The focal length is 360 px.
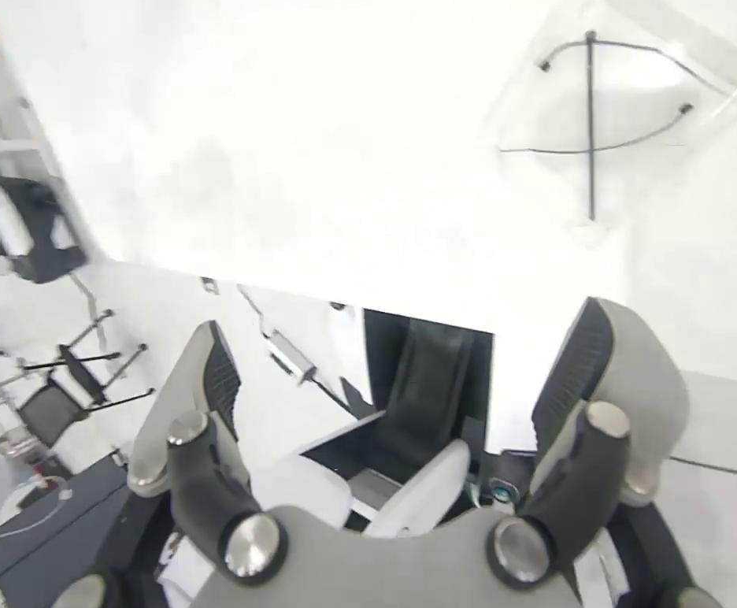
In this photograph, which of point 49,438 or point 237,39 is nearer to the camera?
point 237,39

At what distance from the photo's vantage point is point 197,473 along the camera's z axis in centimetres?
7.3

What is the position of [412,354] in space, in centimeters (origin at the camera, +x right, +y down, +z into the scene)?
(10.7, 11.7, 83.0)

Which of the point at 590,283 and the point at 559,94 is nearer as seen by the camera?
the point at 559,94

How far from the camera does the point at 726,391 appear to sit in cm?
76.5

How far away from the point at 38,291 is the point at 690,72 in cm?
458.2

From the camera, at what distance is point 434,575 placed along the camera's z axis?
2.13 inches

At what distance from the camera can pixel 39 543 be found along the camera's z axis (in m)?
3.88

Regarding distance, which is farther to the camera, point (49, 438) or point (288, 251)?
point (49, 438)

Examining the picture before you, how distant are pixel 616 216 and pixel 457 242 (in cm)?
10.6

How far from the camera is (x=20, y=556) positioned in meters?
3.80

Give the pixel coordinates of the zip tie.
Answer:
(590,123)

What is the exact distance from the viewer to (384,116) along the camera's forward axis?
26.2 cm

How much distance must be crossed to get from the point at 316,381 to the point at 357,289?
4.619ft

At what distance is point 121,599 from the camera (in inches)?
2.53

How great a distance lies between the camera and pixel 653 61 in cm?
16.7

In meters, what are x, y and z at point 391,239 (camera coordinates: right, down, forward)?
(0.022, -0.057, 0.305)

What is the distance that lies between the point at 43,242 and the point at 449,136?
3.15 meters
